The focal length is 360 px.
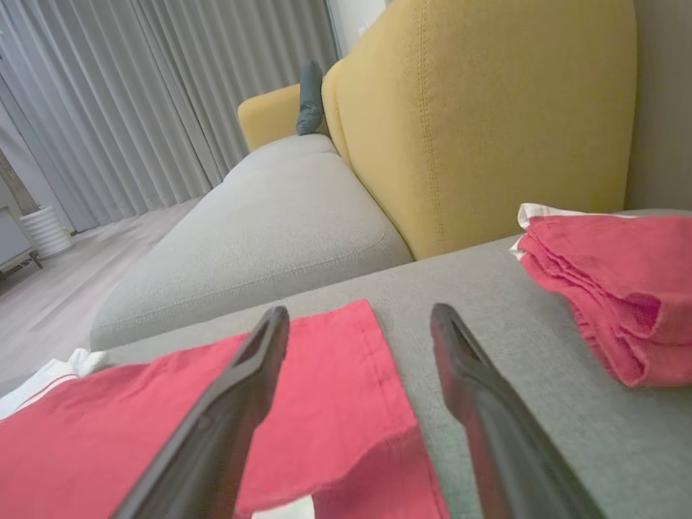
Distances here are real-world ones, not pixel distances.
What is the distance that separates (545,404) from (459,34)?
15.83 inches

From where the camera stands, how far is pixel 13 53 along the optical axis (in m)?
3.08

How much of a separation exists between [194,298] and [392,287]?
35.8 cm

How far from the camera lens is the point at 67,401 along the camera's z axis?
28.6 cm

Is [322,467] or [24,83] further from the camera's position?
[24,83]

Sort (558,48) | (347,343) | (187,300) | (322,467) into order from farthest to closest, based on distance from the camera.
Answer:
(187,300) → (558,48) → (347,343) → (322,467)

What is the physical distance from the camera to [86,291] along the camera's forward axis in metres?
1.88

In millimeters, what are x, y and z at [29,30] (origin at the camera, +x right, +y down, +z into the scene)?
(-2648, -1921, 3032)

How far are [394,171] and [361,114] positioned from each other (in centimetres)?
30.6

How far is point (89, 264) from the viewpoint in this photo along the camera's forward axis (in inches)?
94.42

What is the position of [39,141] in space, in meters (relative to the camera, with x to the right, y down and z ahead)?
(-2.837, -1.091, 3.348)

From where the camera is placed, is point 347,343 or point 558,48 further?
point 558,48

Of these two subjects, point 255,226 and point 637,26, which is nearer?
point 637,26

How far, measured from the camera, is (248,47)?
3.33 meters

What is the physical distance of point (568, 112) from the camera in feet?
1.45

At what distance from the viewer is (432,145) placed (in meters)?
0.47

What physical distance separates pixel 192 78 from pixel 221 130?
1.601 feet

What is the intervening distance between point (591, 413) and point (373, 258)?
416mm

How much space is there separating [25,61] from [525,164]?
4.29 metres

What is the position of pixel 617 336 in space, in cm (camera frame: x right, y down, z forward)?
(12.9, 3.6, 16.1)

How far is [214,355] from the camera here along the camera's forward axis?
0.30 meters

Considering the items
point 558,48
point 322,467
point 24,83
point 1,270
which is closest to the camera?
point 322,467

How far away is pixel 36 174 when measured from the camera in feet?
10.89
